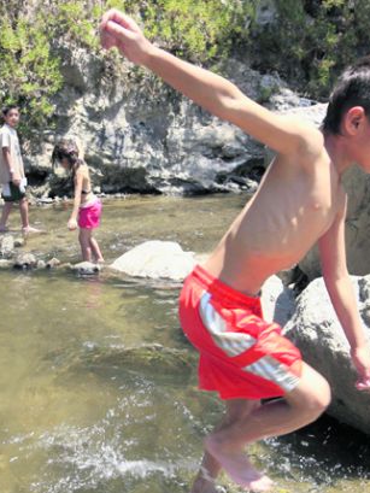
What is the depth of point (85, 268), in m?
7.10
